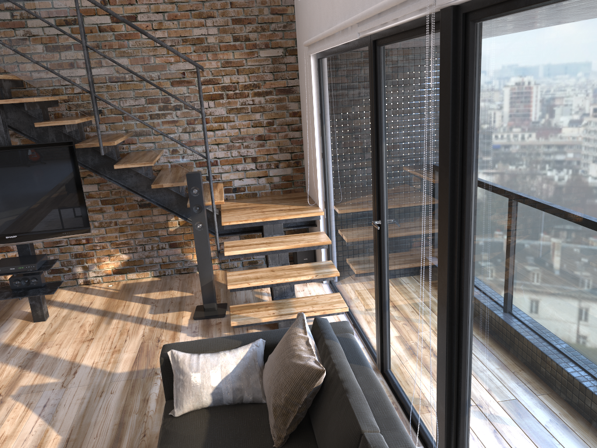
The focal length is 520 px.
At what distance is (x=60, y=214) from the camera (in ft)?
13.5

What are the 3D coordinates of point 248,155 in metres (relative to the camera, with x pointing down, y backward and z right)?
(-0.76, -5.14, -0.50)

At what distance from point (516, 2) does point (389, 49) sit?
3.94 feet

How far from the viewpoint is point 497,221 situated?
5.72 feet

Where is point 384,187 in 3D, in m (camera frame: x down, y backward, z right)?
(-0.25, -2.95, 0.49)

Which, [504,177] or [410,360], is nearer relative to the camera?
[504,177]

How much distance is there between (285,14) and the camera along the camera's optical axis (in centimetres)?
485

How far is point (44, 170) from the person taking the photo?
13.1 ft

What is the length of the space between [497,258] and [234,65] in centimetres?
377

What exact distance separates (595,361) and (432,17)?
1366 millimetres

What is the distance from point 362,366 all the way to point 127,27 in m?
3.86

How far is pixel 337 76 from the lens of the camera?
3719 mm

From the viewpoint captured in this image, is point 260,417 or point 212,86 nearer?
point 260,417

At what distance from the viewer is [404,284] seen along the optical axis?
278 centimetres

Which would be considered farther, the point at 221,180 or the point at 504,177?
the point at 221,180

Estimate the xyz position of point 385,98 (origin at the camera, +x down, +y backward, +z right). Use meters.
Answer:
(-0.72, -2.78, 0.46)

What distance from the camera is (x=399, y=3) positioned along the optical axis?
2132 mm

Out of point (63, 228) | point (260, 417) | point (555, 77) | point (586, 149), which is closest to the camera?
point (586, 149)

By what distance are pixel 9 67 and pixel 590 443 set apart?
4.12m

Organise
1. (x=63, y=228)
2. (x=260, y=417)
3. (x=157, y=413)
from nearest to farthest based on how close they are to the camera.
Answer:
(x=260, y=417) < (x=157, y=413) < (x=63, y=228)

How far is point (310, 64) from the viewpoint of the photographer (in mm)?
4358

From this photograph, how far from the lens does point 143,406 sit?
10.3 feet

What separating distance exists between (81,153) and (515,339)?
3.91m
